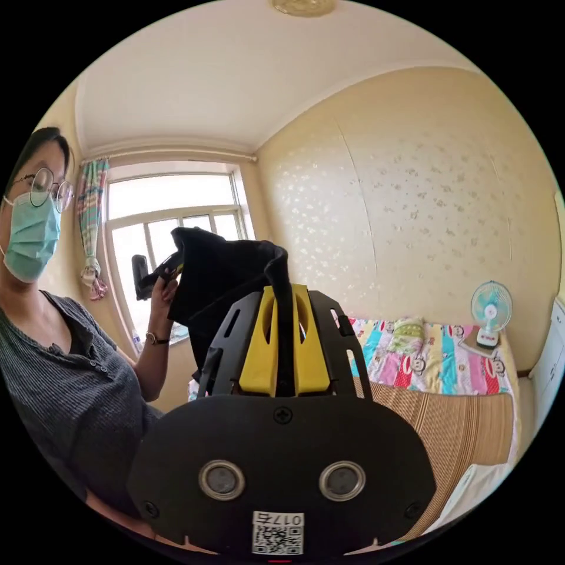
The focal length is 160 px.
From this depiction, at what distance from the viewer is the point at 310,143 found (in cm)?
139.4

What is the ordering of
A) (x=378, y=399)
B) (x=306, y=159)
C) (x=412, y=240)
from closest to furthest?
(x=378, y=399)
(x=412, y=240)
(x=306, y=159)

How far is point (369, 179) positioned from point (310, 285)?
1348mm

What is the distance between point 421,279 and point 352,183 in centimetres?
106.5

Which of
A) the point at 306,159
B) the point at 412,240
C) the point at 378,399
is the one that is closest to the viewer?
the point at 378,399

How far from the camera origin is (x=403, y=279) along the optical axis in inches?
48.52

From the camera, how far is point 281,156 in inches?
67.37

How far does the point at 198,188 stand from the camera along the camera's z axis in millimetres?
1822

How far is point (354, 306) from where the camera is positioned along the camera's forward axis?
1685 mm

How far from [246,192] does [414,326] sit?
246.5 centimetres

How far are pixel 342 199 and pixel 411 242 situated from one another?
759 mm

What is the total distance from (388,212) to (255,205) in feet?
5.489

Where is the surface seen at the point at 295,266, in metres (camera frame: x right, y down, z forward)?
(0.174, -0.274, 2.131)

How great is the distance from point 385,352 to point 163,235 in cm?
247.4

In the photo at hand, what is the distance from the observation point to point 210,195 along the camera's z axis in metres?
1.939

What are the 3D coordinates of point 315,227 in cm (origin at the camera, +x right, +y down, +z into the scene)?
(36.6, -67.4, 174.6)

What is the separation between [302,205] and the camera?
69.41 inches

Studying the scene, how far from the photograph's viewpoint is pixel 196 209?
71.17 inches

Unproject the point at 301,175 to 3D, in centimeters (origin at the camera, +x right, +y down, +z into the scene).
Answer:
(22.1, -129.0, 163.4)

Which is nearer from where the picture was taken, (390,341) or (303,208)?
(390,341)

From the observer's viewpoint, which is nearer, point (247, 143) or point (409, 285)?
point (409, 285)

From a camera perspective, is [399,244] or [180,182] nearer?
[399,244]

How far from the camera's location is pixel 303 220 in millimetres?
1821
